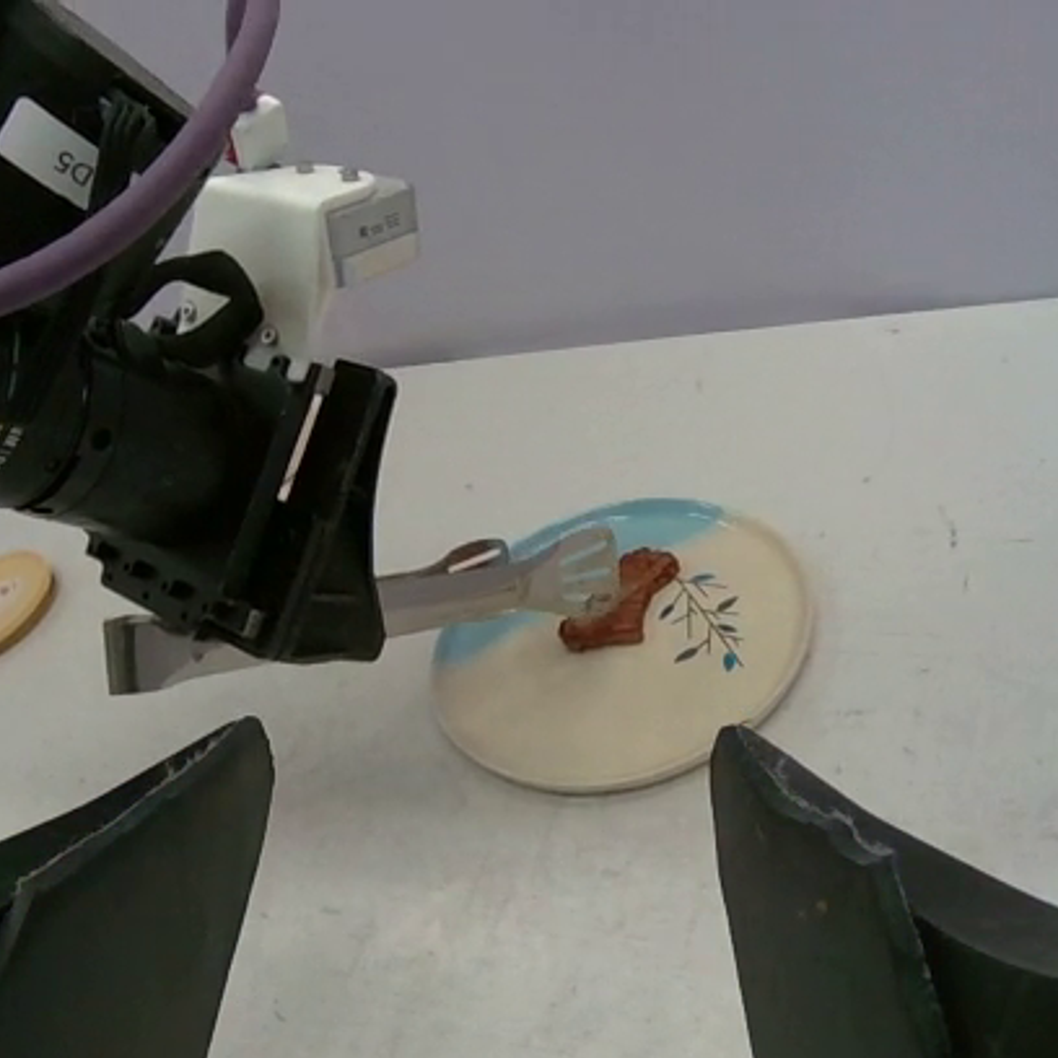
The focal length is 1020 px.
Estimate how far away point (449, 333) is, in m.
0.84
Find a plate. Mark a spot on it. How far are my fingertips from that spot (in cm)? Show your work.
Where the fingertips would meet: at (486, 751), depth ≈ 14.9 cm
Plate: at (613, 719), depth ≈ 50.8 cm
Ahead = object depth - fingertip depth = 50.8 - 14.9 = 35.9 cm
Right of the fingertips ≈ 4.8 cm
Down from the fingertips ≈ 2.4 cm
Distance = sqrt(ahead^2 + right^2 + down^2) = sqrt(35.9^2 + 4.8^2 + 2.4^2) = 36.3 cm
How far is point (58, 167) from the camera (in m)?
0.22
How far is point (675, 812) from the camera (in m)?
0.47
